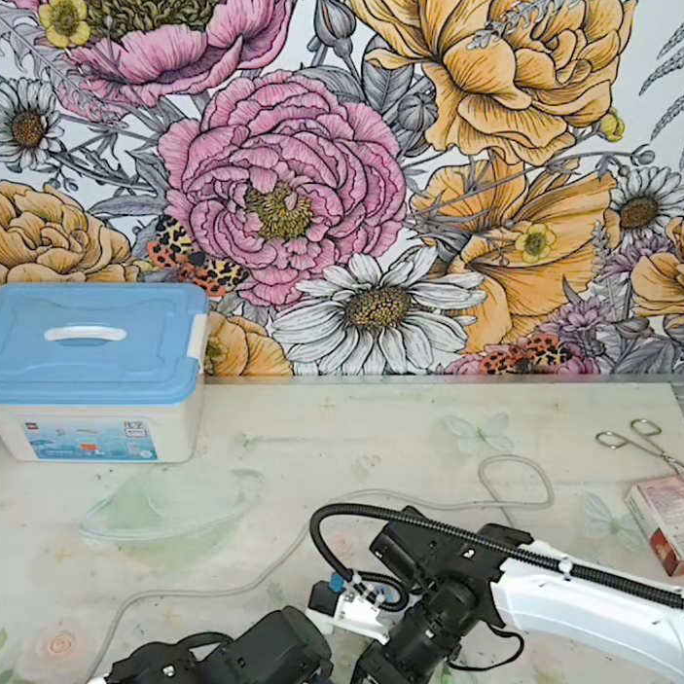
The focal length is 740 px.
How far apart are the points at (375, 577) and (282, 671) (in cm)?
19.5
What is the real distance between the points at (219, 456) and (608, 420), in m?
0.625
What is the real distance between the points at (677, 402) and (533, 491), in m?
0.331
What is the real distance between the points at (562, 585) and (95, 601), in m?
0.644
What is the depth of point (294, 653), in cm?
58.1
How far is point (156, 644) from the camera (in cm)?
57.8
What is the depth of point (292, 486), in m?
1.098
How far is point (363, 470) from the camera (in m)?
1.124
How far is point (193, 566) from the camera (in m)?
1.024
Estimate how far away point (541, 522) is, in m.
1.063
